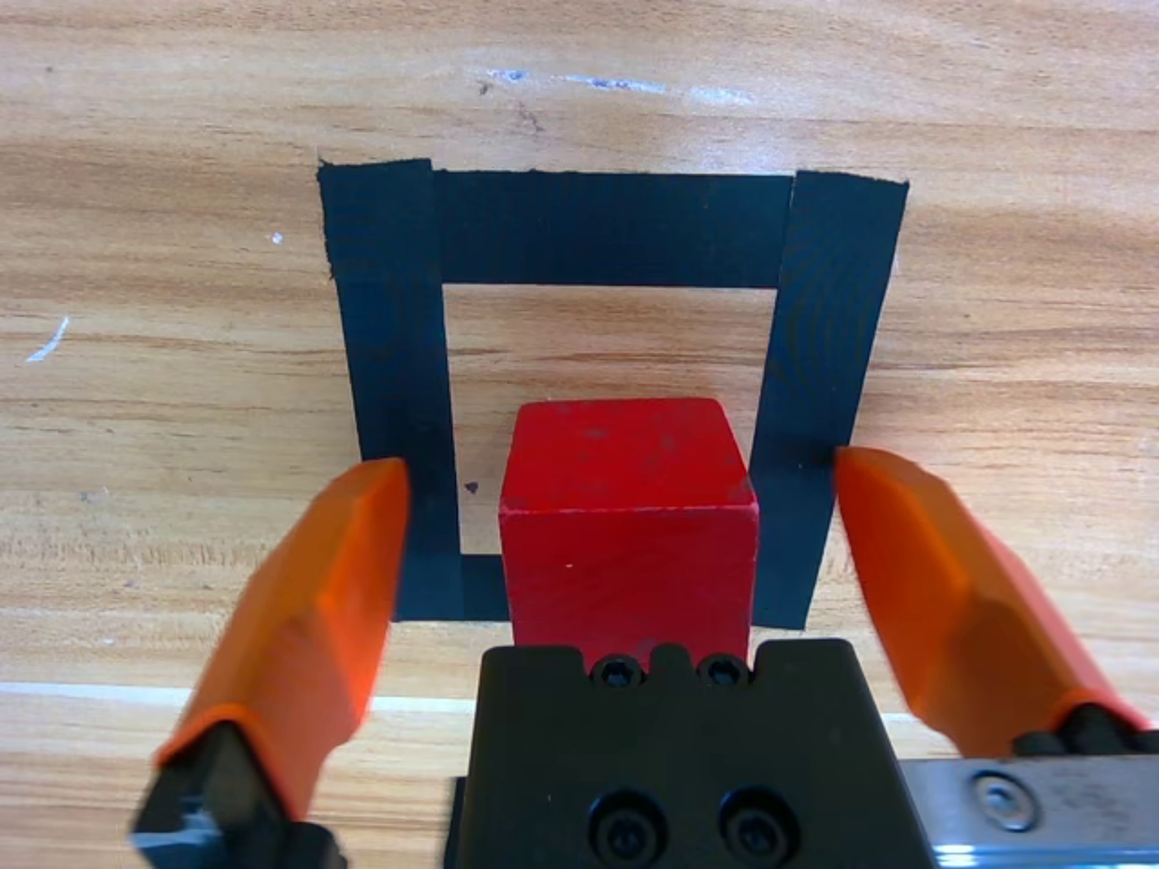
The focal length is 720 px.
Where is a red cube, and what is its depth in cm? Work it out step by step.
Pixel: (627, 518)
Endpoints: (500, 535), (755, 527)
Span in pixels = √((755 − 500)² + (535 − 527)²) = 255 px
Real span ≈ 3.8 cm
Distance from the camera = focal length × real span / span in pixels = 720 × 3.8 / 255 = 10.7 cm
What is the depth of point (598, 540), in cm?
10.8
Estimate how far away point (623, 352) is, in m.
0.138
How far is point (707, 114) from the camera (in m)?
0.118
